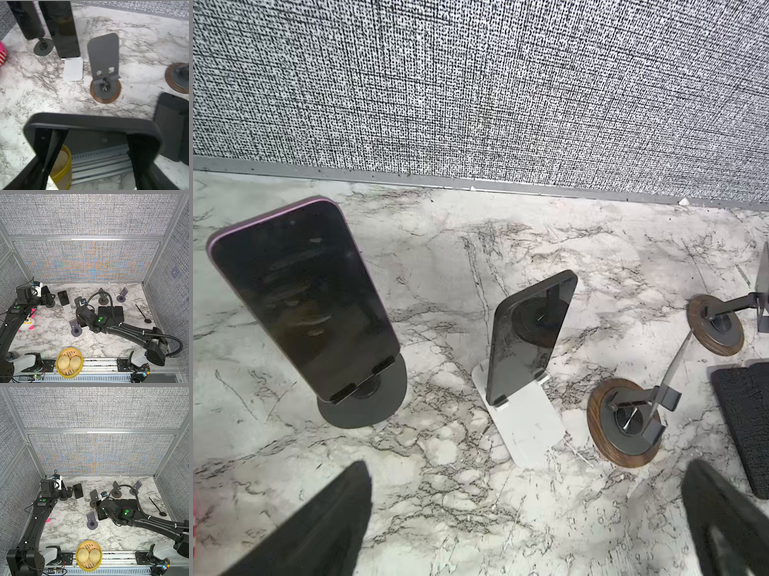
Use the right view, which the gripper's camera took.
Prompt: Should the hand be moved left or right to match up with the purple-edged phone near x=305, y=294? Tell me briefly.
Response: From what I can see, left.

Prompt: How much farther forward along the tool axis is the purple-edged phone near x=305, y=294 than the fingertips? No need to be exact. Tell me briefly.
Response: Estimated 132 millimetres.

